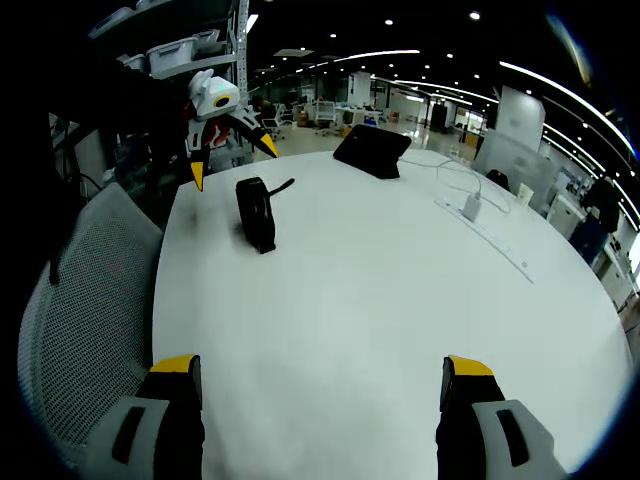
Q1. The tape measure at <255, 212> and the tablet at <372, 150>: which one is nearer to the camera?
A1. the tape measure

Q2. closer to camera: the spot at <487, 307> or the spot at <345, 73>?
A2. the spot at <487, 307>

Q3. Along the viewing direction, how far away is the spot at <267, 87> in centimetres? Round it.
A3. 425 centimetres

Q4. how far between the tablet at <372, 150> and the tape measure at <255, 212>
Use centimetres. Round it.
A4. 42 centimetres

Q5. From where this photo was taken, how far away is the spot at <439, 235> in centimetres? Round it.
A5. 33 centimetres

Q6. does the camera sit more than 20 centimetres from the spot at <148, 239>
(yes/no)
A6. yes

